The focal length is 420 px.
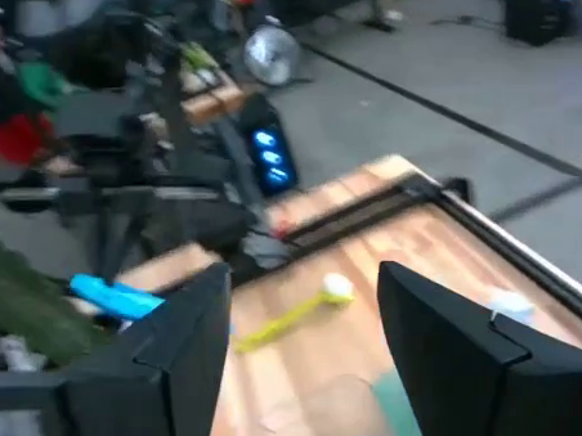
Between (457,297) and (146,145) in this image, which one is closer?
(457,297)

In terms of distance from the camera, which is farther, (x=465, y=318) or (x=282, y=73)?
(x=282, y=73)

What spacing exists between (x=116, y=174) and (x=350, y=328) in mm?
412

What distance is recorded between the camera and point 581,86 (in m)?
2.56

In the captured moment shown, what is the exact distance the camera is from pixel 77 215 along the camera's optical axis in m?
0.31

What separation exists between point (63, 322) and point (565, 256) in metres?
1.74

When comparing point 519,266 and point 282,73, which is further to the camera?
point 282,73

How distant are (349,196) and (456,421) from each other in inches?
31.27

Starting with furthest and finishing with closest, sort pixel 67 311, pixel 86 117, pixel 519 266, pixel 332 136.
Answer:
pixel 332 136, pixel 519 266, pixel 67 311, pixel 86 117

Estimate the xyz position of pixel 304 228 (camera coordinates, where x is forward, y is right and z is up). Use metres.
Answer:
(0.792, 0.025, -0.019)

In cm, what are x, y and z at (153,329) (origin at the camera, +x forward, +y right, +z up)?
(6.8, -2.3, -1.8)

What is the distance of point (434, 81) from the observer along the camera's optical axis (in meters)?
3.24

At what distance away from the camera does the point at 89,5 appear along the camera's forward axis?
28.9 cm

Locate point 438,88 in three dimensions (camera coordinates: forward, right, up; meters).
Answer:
(3.113, 1.086, 0.962)

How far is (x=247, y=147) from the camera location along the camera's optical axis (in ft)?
7.72

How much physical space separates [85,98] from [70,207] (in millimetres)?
85

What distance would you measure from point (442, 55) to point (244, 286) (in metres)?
3.50

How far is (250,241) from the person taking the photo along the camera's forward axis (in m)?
0.74

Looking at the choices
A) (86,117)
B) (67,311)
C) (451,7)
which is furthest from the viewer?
(451,7)

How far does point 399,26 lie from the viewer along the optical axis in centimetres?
456.6

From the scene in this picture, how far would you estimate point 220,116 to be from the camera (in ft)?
5.46

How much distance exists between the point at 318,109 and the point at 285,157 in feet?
3.77

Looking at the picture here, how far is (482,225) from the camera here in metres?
0.68
